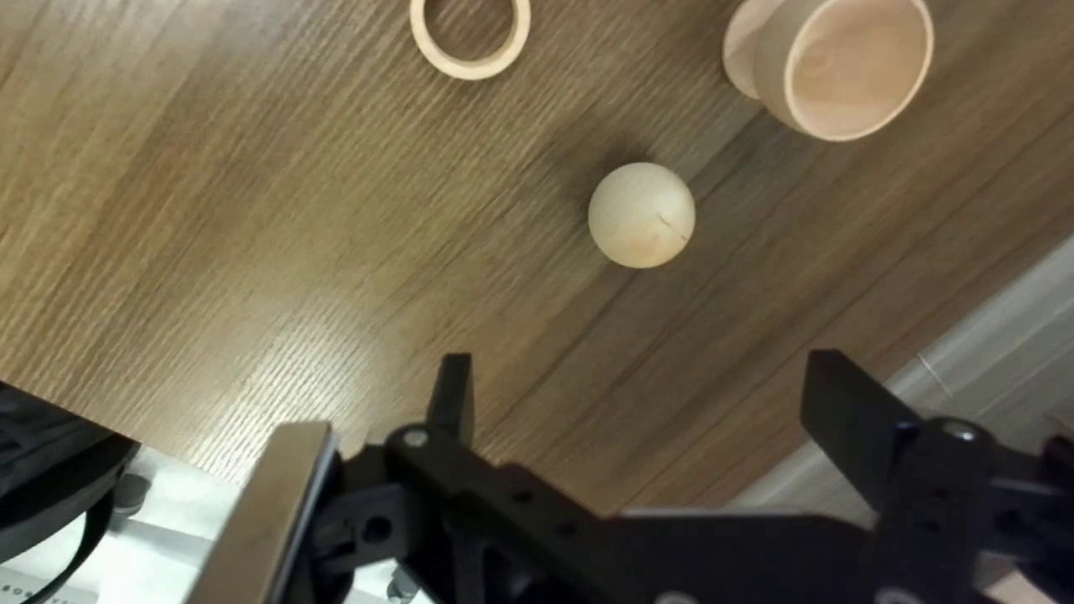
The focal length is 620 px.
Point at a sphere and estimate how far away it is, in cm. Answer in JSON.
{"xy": [642, 215], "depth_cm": 22.8}
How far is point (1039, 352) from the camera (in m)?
0.332
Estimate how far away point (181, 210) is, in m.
0.245
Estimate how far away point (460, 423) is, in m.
0.125
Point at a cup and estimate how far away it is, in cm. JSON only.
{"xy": [857, 67], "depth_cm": 19.8}
